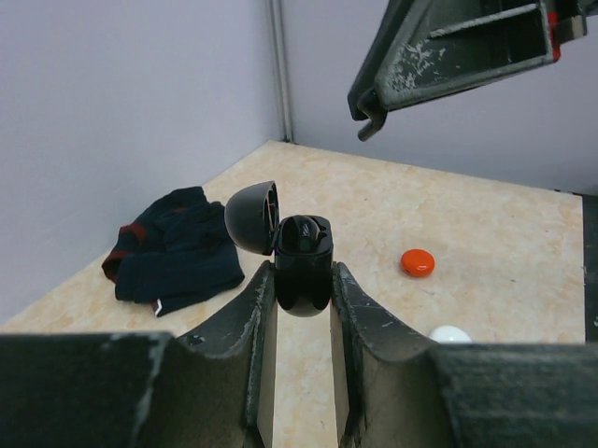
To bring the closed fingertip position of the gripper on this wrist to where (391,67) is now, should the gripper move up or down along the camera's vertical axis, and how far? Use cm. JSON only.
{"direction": "up", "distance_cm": 8.0}

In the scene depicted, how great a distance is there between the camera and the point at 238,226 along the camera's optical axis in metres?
0.123

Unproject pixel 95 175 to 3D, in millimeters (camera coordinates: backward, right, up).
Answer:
(-591, -340, 79)

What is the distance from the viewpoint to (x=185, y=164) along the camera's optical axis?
749 millimetres

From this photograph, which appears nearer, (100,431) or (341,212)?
(100,431)

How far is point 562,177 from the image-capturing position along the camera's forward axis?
0.725 metres

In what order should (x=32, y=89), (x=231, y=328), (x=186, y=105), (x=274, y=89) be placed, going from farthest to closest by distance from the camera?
(x=274, y=89), (x=186, y=105), (x=32, y=89), (x=231, y=328)

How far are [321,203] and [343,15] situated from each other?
16.35 inches

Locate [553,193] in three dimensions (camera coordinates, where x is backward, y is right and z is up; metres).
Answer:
(-0.679, 0.470, 0.058)

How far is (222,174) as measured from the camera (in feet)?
2.767

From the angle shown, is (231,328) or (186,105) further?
(186,105)

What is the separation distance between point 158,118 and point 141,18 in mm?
160

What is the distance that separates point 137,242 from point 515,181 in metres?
0.754

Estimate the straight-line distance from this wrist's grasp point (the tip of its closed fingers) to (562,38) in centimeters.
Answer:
14.8

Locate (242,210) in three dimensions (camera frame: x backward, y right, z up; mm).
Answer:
(-122, -21, 5)

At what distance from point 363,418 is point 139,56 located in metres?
0.677

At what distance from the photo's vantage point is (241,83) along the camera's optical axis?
82.7 cm

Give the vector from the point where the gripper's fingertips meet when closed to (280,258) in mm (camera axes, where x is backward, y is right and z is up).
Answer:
(29, -9, 8)

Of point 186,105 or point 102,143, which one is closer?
point 102,143

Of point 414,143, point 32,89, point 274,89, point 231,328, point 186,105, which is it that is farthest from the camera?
point 274,89

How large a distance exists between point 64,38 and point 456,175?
71.7cm

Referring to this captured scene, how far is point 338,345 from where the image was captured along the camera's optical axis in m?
0.114

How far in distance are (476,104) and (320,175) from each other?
0.351 metres

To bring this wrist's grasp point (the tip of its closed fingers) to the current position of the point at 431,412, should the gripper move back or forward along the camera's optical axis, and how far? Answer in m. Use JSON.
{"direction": "back", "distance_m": 0.107}

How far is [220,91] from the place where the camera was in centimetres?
77.6

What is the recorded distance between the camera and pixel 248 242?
12.4cm

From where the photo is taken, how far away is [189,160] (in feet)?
2.478
